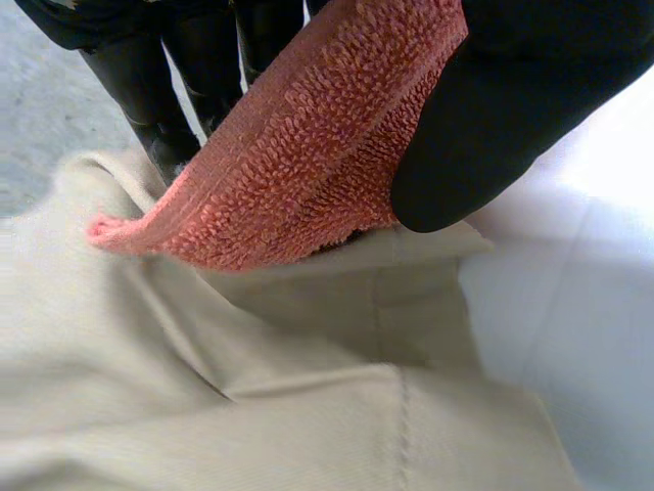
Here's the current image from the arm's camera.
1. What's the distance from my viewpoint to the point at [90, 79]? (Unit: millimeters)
515mm
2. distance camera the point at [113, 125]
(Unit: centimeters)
53.3cm
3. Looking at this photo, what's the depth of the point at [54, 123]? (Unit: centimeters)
50.1cm
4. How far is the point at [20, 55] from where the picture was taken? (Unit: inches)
18.8in
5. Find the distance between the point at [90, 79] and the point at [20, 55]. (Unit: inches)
2.8in
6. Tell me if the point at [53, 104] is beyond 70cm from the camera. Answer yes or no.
no
